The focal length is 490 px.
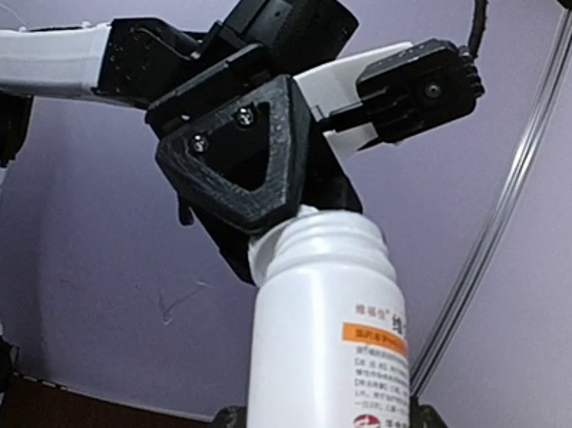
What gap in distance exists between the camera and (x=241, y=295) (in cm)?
76.9

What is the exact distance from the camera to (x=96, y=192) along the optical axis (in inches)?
25.83

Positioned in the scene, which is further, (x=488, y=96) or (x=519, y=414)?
(x=488, y=96)

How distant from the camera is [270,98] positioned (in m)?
0.183

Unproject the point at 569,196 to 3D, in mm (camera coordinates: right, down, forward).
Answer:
(491, -22, 745)

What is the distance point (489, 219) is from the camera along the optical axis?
878 mm

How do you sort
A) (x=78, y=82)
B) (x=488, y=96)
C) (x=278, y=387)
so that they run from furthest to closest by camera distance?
1. (x=488, y=96)
2. (x=78, y=82)
3. (x=278, y=387)

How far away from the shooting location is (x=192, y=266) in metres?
0.729

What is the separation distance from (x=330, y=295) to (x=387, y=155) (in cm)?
70.5

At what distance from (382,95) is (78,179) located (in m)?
0.552

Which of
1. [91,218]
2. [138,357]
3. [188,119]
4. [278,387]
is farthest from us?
[138,357]

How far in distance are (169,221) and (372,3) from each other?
0.445m

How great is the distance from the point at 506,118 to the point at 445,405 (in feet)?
1.837

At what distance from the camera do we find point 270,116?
18.5 cm

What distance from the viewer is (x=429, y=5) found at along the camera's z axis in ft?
2.330

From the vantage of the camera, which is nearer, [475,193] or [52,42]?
[52,42]

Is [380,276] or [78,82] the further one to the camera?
[78,82]

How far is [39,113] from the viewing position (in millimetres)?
600

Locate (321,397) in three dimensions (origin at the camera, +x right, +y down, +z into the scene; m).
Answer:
(0.006, 0.031, 0.079)

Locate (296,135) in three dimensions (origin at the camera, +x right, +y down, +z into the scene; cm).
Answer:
(0.3, -2.7, 16.6)

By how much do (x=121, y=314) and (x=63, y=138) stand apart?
10.95 inches

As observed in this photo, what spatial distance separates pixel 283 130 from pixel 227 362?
693 mm

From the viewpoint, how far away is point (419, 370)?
915mm
